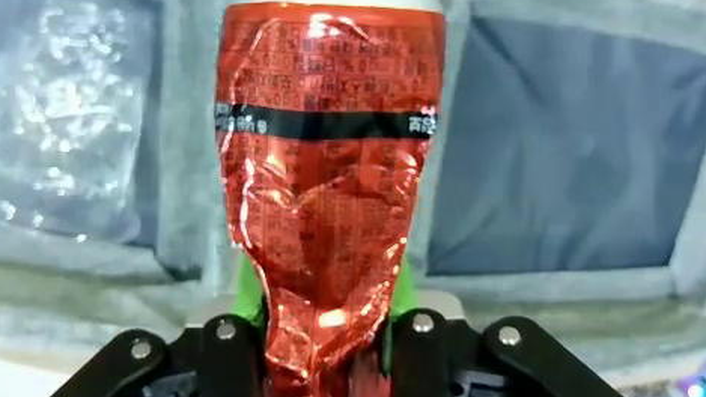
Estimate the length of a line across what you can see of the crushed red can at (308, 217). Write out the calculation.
True size ≈ 3.7 cm
Endpoints: (225, 212), (409, 225)
Apparent size = √((409 − 225)² + (225 − 212)²) = 184 px
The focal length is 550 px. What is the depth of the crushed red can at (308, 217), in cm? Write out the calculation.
Depth = focal length × true size / apparent size = 550 × 3.7 / 184 = 11.1 cm
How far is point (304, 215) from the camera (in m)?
0.103
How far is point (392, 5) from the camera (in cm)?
9.9
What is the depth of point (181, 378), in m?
0.097
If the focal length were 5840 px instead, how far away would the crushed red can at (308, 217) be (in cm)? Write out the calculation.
Depth = focal length × true size / apparent size = 5840 × 3.7 / 184 = 117.4 cm
